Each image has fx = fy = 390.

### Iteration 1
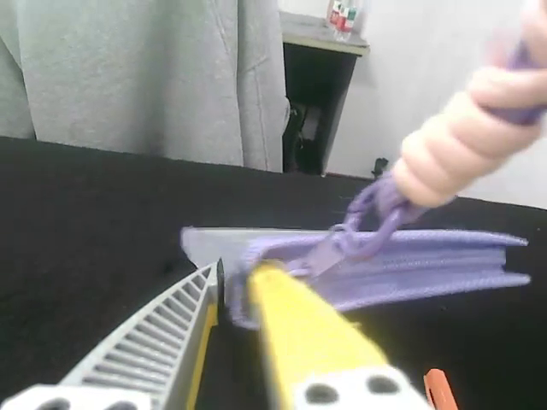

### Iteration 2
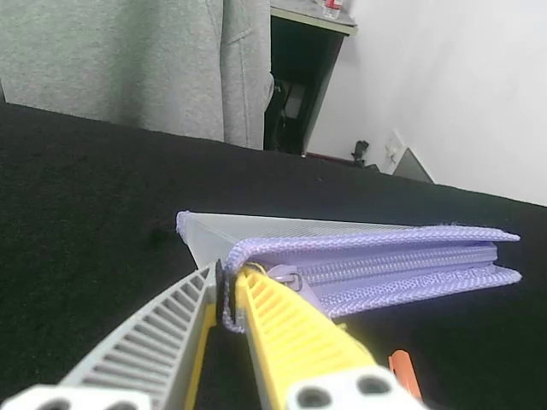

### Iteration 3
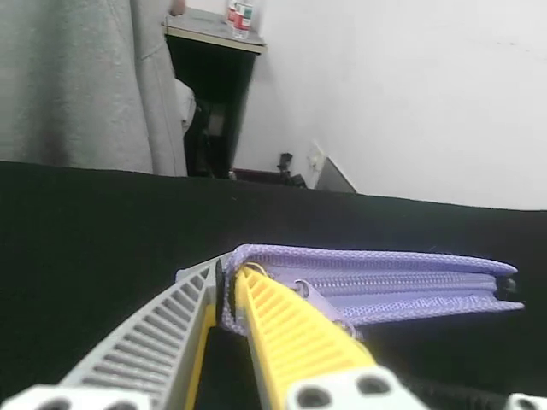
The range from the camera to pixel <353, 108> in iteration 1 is 1.664 m.
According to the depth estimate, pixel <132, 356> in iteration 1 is 0.084 m from the camera.
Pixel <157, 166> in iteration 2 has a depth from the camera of 0.405 m.
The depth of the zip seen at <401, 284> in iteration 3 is 0.217 m.
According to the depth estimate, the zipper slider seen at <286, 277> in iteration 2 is 0.146 m from the camera.
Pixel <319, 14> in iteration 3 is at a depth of 1.821 m.
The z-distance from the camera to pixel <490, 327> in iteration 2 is 0.328 m.
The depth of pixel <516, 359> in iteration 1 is 0.289 m.
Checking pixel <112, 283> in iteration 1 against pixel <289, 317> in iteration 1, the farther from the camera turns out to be pixel <112, 283> in iteration 1.
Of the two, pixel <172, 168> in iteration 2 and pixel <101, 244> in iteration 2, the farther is pixel <172, 168> in iteration 2.
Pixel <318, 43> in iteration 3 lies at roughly 1.829 m from the camera.
